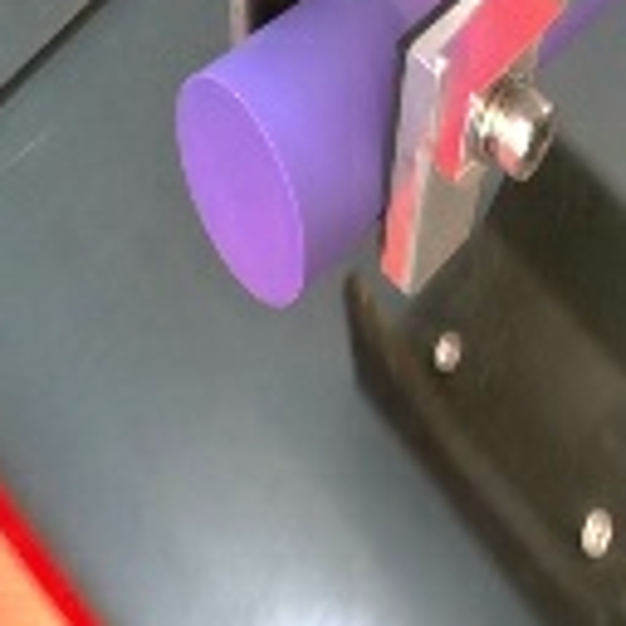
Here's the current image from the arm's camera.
Question: depth check: the spot at (36, 51) vs the spot at (300, 427), which is farther
Answer: the spot at (36, 51)

Question: What is the depth value of the spot at (227, 124)? Roughly is fine. Write numbers in words.
Answer: one hundred thirty-four millimetres

Question: Looking at this photo, is the spot at (462, 559) or the spot at (403, 2) farther from where the picture was taken?
Answer: the spot at (462, 559)

Question: Can you estimate how far the spot at (408, 349) is from the spot at (403, 2)? Roughly is fine. Write numbers in words.
Answer: one hundred eighty-two millimetres

Question: How far does the camera sit from the spot at (154, 589)? Roughly is fine. Write numbers in words.
Answer: three hundred six millimetres

Question: Let me check the distance from the spot at (36, 51) to the spot at (462, 559). Roughly is fine. Write numbers in words.
Answer: two hundred seventy-six millimetres

